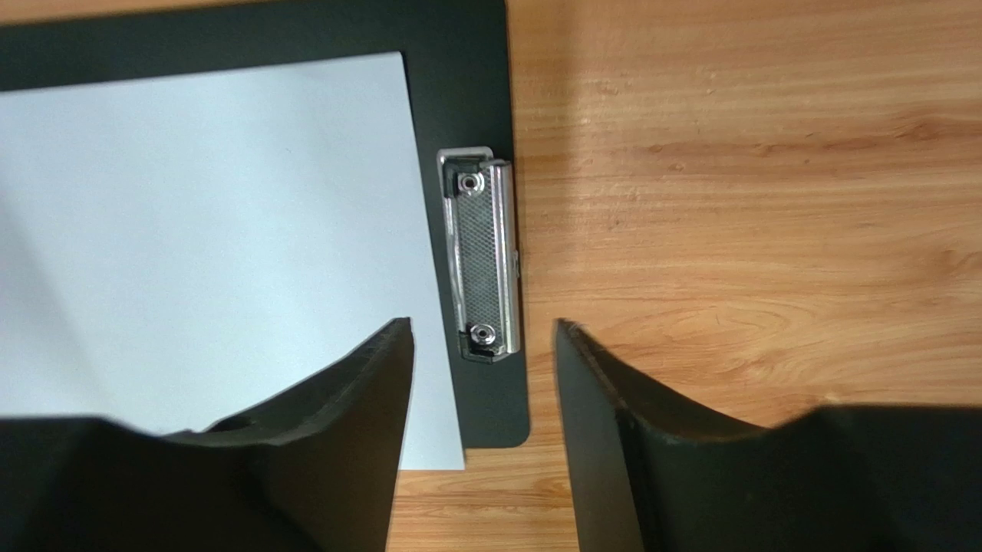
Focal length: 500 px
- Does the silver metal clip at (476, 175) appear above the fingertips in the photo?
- Yep.
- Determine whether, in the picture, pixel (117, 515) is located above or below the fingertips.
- Below.
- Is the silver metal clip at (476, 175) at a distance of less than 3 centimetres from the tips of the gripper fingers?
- Nope.
